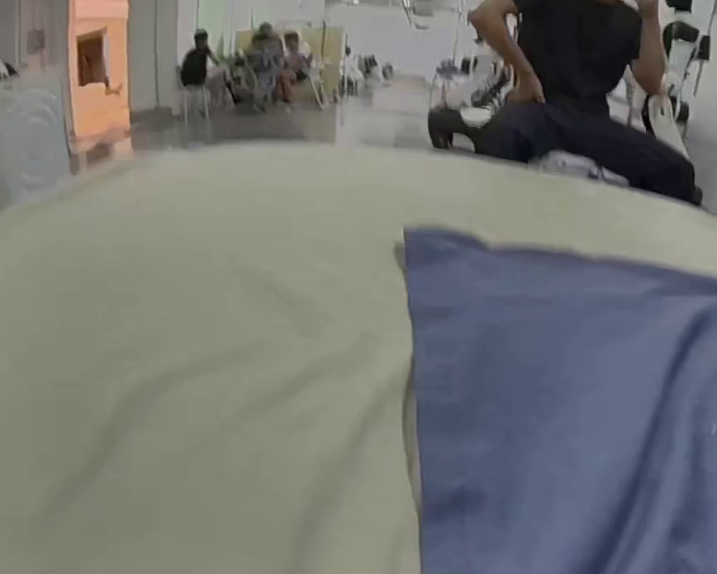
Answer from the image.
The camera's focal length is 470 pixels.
Q: How far is the spot at pixel (503, 377) from me, looking through this camera?
A) 139 mm
B) 284 mm
A: B) 284 mm
Q: When you look at this picture and think about how far things are from the camera, which would you say is nearer, the spot at pixel (340, 509) or the spot at pixel (604, 266)?
A) the spot at pixel (604, 266)
B) the spot at pixel (340, 509)
A: B) the spot at pixel (340, 509)
Q: Check which of the spot at pixel (688, 248) and the spot at pixel (343, 450) is farther from the camera.
A) the spot at pixel (688, 248)
B) the spot at pixel (343, 450)
A: A) the spot at pixel (688, 248)
Q: Need the closer of the spot at pixel (120, 231) and the spot at pixel (54, 416) to the camera.
A) the spot at pixel (120, 231)
B) the spot at pixel (54, 416)
A: B) the spot at pixel (54, 416)
Q: What is the direct line distance between the spot at pixel (120, 231) and the spot at pixel (54, 416)?
A) 372 mm
B) 224 mm
A: A) 372 mm
Q: Distance between the spot at pixel (688, 248) and the spot at pixel (343, 450) please
A) 679 mm
B) 3285 mm
C) 309 mm
D) 1494 mm
A: A) 679 mm
Q: What's the 3D distance the spot at pixel (604, 266) to the spot at pixel (340, 509)?
A) 417 mm
B) 896 mm
C) 194 mm
A: A) 417 mm
